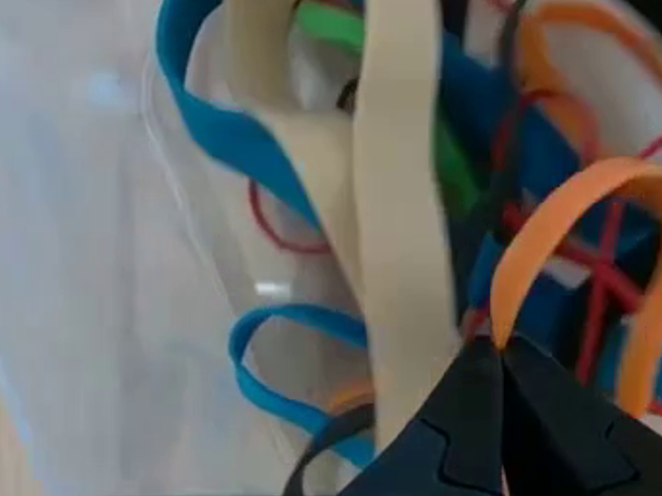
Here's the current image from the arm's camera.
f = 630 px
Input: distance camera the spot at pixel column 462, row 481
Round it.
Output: 6 centimeters
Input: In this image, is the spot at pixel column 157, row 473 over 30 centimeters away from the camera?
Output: No
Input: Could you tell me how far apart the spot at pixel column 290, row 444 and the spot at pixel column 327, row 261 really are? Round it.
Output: 5 centimeters
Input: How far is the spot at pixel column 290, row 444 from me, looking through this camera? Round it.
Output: 16 centimeters
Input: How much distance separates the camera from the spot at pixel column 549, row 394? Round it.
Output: 8 centimeters
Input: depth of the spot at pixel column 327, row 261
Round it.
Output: 15 centimeters
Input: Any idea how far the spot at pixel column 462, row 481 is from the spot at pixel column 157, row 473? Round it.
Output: 12 centimeters
